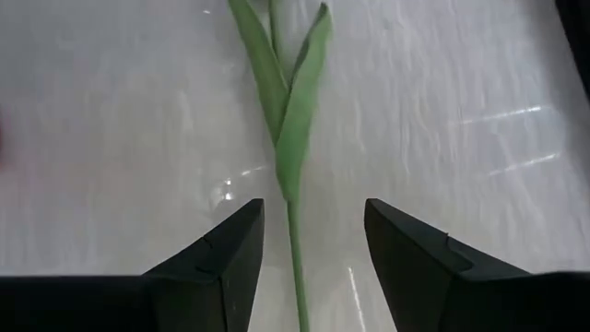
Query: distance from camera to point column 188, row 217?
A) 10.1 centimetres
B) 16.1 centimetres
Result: B) 16.1 centimetres
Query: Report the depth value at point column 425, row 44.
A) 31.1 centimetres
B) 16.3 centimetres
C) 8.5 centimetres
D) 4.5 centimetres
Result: B) 16.3 centimetres
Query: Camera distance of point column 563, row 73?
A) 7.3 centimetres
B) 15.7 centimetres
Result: B) 15.7 centimetres
